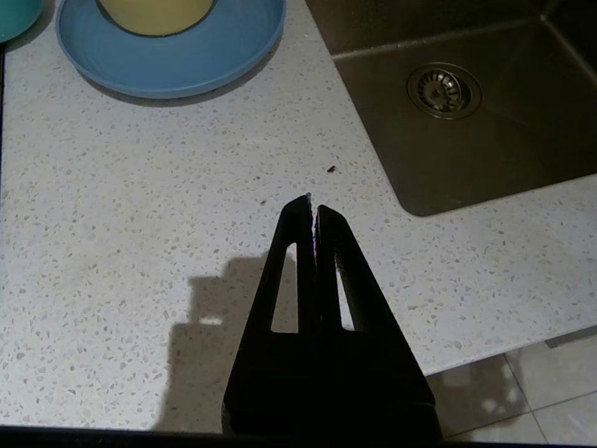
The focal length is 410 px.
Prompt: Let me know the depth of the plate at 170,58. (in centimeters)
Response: 34.6 cm

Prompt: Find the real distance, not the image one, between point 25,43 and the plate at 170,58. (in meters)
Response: 0.131 m

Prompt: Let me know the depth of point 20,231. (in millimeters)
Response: 260 mm

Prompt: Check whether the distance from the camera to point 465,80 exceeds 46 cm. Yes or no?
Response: yes

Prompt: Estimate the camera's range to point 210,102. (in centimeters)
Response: 32.3 cm

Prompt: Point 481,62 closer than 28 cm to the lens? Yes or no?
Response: no

